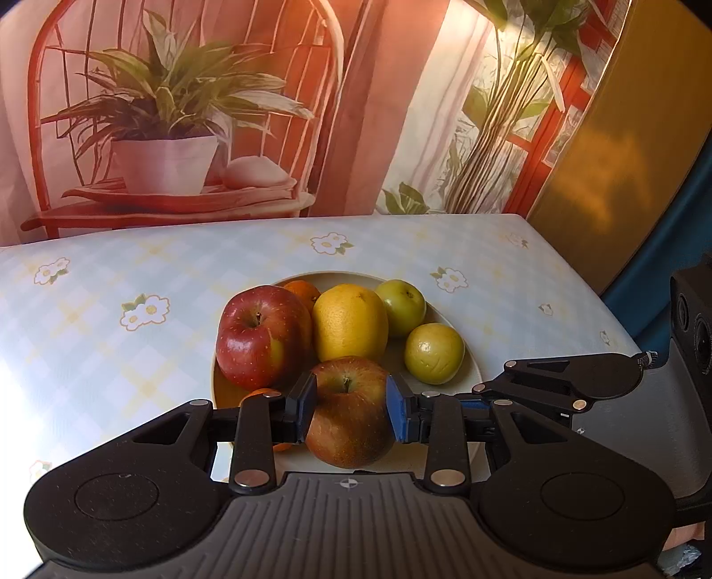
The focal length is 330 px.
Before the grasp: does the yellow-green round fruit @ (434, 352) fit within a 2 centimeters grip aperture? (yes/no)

no

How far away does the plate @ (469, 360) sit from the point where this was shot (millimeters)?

257

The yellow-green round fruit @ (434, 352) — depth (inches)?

9.2

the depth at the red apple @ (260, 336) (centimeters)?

18.6

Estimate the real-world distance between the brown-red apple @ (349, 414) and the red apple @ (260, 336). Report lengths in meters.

0.069

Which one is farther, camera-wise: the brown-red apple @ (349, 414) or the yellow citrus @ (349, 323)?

yellow citrus

